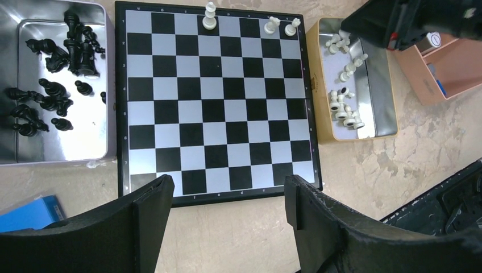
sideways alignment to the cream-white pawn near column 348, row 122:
Right: 7 inches.
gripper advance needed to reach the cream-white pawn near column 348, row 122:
8 inches.
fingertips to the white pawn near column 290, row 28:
12 inches.
